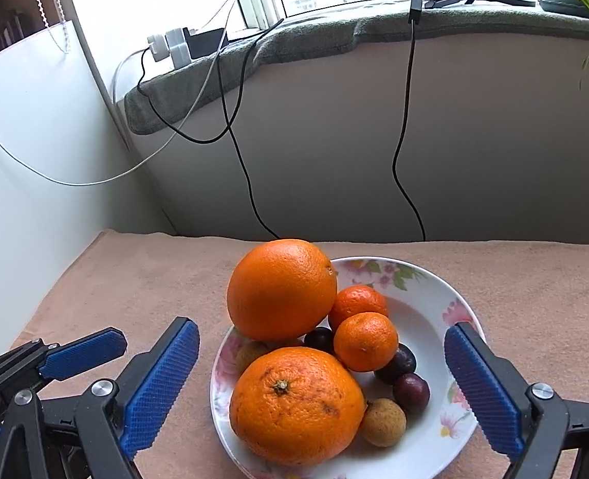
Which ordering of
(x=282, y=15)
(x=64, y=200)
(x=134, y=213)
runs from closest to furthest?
(x=64, y=200) → (x=134, y=213) → (x=282, y=15)

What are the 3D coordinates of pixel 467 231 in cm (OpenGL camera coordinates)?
(23.9, 1.1, -39.2)

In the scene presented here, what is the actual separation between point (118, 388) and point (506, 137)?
1.304ft

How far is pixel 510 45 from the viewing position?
22.4cm

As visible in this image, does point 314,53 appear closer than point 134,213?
Yes

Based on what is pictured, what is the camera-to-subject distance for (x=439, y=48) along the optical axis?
26.1 centimetres

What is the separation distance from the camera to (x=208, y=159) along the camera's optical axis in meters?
0.476

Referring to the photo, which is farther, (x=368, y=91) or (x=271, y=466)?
(x=368, y=91)

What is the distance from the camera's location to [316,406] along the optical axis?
0.136m

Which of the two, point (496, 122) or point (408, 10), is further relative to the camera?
point (496, 122)

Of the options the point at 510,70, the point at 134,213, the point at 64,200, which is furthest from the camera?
the point at 134,213

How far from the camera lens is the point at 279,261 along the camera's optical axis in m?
0.185

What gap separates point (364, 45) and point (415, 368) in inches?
12.32

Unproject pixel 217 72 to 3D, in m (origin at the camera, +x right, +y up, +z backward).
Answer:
(-0.106, 0.219, -0.370)

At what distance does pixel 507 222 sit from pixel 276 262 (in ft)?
1.138

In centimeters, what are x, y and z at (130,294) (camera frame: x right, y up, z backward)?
(-20.2, -6.7, -34.7)

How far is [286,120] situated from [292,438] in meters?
0.352

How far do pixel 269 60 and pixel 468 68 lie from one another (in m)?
0.225

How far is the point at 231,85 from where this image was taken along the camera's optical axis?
376mm

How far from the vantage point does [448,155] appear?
33.5 cm

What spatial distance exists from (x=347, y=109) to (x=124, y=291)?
352mm

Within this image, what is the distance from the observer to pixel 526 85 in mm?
243

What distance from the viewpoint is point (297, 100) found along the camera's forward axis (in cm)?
35.9
